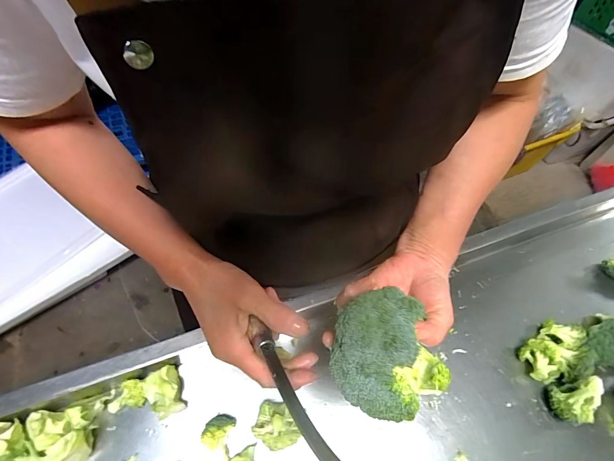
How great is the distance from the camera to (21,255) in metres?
1.123

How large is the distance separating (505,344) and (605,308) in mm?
158

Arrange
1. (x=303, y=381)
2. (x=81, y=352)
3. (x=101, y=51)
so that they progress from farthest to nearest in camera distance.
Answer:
(x=81, y=352), (x=303, y=381), (x=101, y=51)

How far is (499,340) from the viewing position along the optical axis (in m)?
0.447

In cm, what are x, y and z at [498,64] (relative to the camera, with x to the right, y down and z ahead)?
(12.5, -10.8, 21.7)

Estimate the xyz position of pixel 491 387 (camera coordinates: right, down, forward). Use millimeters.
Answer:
(228, 194, 412)

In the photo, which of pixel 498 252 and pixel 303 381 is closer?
pixel 303 381

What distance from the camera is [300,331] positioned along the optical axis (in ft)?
0.893

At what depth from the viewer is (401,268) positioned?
0.345 metres

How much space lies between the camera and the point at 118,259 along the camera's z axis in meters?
1.256

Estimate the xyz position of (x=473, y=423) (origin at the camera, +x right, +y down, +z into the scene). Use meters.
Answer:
(0.195, 0.226, 0.389)

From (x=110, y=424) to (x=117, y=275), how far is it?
1014 mm

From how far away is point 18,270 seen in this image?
1.101 m

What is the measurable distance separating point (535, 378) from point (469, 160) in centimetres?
28.5

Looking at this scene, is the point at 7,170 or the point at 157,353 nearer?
the point at 157,353

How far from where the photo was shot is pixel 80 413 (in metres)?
0.349

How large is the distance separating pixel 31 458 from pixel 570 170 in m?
2.115

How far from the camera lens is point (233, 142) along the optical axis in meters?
0.227

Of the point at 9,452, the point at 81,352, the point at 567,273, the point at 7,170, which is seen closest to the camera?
the point at 9,452

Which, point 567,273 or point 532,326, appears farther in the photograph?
point 567,273

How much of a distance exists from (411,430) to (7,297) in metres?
1.282

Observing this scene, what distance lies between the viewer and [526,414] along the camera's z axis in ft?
1.301

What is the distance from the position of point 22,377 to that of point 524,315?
1362 millimetres
